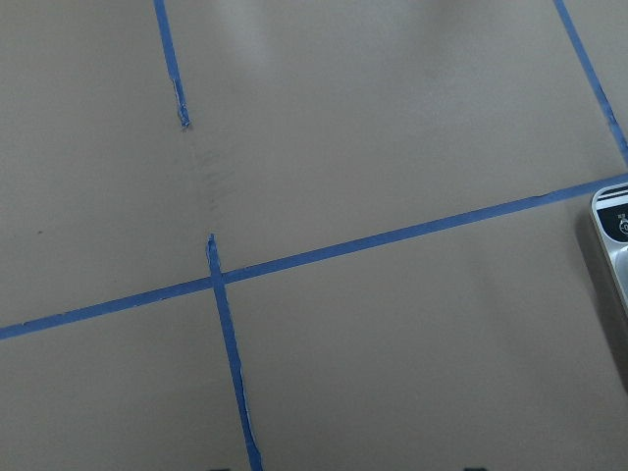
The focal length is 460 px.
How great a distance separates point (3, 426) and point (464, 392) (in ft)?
1.255

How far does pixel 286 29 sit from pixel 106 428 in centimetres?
39.9

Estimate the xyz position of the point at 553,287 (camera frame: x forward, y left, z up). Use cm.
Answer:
(40.4, -21.2, -4.4)

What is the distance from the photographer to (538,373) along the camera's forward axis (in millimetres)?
388

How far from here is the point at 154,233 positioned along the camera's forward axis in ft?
1.342

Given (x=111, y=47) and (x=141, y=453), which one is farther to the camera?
(x=111, y=47)

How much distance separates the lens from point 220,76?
0.444 metres

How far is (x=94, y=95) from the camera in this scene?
43.7 centimetres

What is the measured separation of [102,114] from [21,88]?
0.086m

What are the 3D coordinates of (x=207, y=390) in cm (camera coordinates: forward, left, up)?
(38.1, 8.9, -12.7)

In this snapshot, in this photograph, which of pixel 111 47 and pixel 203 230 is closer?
pixel 203 230

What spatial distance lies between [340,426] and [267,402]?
0.063 metres

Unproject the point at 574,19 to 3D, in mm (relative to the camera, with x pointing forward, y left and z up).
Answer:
(463, -265, 224)

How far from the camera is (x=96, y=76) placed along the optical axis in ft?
1.449

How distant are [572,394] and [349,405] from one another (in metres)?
0.189

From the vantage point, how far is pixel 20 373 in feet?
1.249

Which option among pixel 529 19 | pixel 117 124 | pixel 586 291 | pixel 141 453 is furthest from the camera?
pixel 529 19

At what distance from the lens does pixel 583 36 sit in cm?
45.9

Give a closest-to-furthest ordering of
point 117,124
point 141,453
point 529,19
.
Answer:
point 141,453 < point 117,124 < point 529,19

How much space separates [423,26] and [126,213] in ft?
1.121

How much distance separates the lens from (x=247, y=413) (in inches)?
14.86

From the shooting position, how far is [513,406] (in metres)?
0.382

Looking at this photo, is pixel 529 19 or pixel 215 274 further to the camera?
pixel 529 19
